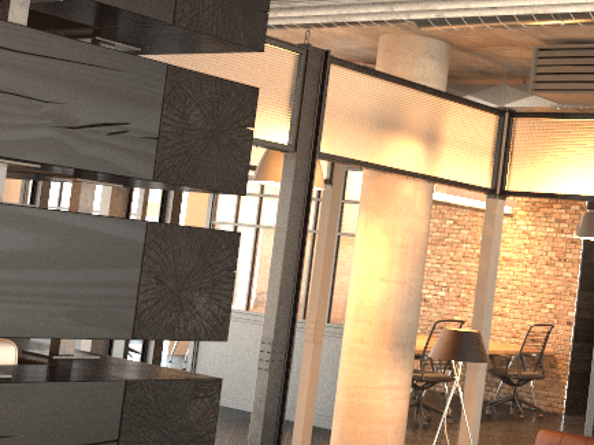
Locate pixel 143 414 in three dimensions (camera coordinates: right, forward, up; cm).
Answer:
(-36, 297, -47)

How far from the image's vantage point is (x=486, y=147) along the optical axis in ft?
26.4

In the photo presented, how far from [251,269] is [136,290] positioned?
854cm

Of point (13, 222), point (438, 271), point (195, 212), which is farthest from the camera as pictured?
point (195, 212)

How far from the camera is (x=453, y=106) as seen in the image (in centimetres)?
777

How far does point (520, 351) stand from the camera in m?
12.3

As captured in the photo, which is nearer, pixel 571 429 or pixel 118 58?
pixel 118 58

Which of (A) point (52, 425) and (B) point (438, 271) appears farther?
(B) point (438, 271)

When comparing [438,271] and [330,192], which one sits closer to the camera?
[330,192]

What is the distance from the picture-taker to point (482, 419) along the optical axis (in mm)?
11991

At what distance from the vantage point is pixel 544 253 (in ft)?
44.0

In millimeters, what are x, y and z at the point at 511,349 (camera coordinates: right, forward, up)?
(2393, 12712, -1445)

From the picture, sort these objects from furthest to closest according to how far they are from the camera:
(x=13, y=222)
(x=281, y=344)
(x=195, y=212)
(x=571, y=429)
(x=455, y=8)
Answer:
1. (x=195, y=212)
2. (x=571, y=429)
3. (x=281, y=344)
4. (x=455, y=8)
5. (x=13, y=222)

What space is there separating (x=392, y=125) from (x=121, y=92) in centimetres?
462

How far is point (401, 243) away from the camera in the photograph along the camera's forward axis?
25.4 ft

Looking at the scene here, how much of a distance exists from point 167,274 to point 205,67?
137 inches

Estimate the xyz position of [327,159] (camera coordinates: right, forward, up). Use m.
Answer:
(0.19, 6.93, 0.37)

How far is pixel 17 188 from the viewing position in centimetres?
1460

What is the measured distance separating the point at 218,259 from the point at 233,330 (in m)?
8.53

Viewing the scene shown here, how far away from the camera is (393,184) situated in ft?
25.4

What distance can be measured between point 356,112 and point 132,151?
4.33 m

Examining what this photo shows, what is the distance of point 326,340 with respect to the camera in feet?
35.0

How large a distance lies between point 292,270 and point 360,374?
1.24 m
